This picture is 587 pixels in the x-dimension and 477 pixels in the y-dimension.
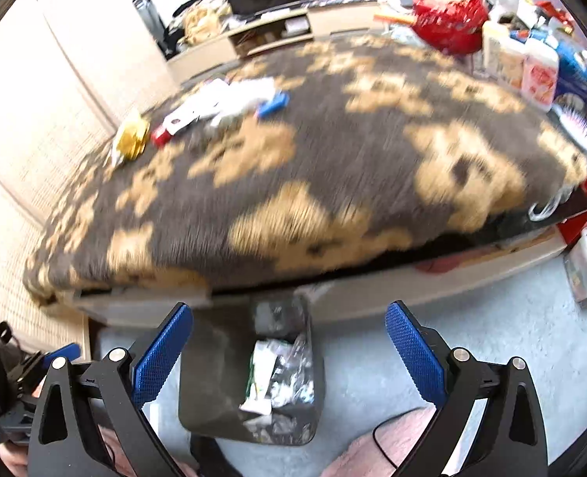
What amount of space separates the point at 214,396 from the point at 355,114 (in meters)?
0.455

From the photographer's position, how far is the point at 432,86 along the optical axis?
0.214 meters

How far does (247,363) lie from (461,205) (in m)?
0.452

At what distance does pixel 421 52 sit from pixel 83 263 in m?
0.638

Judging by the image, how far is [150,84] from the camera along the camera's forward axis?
797 mm

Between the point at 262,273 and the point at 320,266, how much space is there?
5.5 cm

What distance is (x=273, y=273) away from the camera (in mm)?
224

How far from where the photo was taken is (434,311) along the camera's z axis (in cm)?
44.1

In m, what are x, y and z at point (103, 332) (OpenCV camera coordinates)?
(-0.706, 0.352, 0.634)

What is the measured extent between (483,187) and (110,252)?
361mm

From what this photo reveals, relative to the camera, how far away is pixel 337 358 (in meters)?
0.452

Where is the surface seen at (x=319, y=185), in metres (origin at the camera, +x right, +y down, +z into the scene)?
(0.019, -0.038, 0.170)

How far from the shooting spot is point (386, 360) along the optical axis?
1.379 ft

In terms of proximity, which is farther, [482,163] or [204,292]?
[204,292]

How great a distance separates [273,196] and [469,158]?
16.1cm

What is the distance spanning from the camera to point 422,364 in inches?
2.68

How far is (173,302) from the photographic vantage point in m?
0.372

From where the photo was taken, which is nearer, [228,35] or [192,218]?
[192,218]

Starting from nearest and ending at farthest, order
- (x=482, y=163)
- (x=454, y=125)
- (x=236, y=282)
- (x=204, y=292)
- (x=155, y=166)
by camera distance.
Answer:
(x=482, y=163) < (x=454, y=125) < (x=236, y=282) < (x=155, y=166) < (x=204, y=292)

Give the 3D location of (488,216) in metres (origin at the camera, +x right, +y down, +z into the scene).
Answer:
(0.168, -0.019, 0.155)

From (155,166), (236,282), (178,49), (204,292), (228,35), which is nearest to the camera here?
(236,282)

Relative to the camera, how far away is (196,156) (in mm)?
252

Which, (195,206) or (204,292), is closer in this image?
(195,206)
